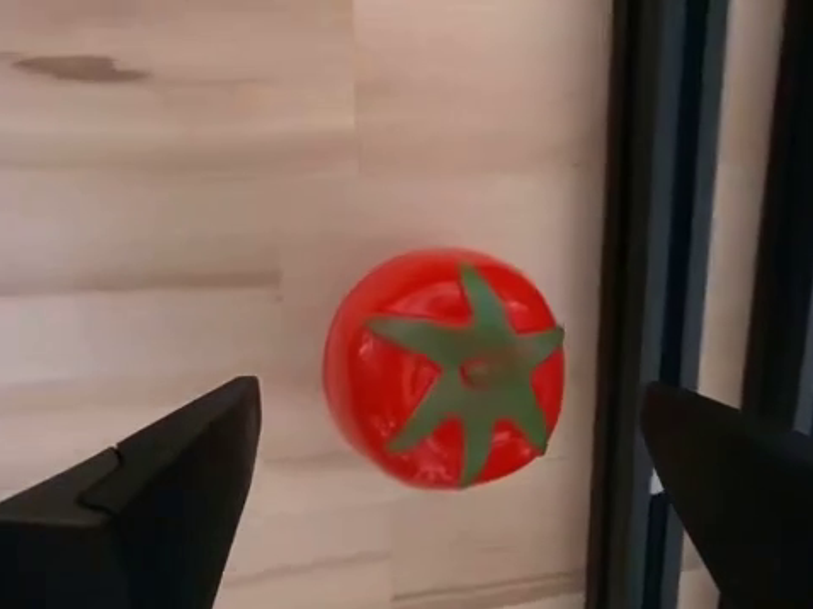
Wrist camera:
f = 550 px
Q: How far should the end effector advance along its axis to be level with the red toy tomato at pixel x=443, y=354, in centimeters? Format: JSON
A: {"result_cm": 1.0}
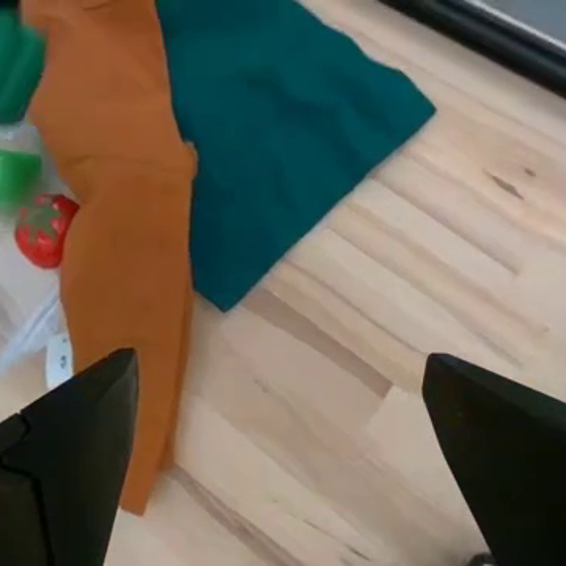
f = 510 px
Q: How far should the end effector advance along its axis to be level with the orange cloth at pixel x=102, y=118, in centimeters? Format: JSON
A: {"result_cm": 28.5}
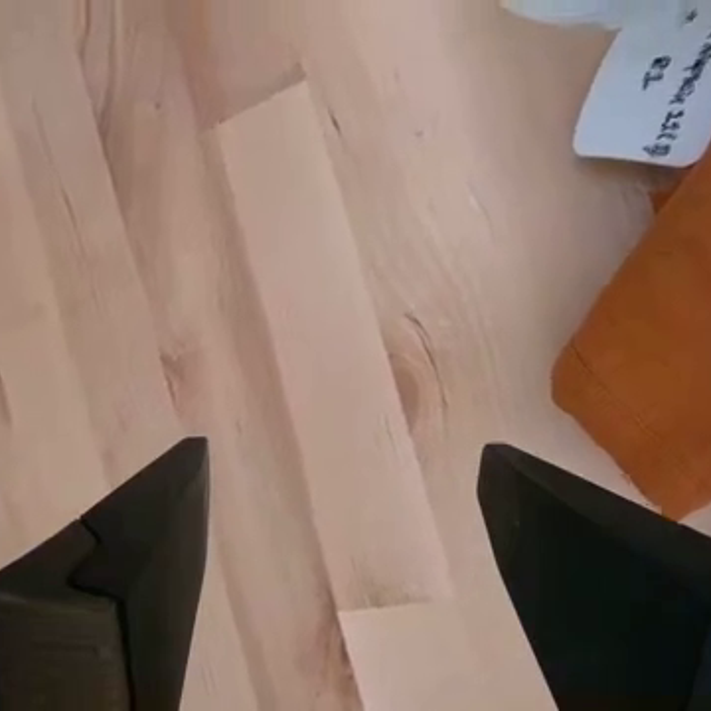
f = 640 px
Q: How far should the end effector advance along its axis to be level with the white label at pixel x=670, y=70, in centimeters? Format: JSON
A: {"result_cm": 9.4}
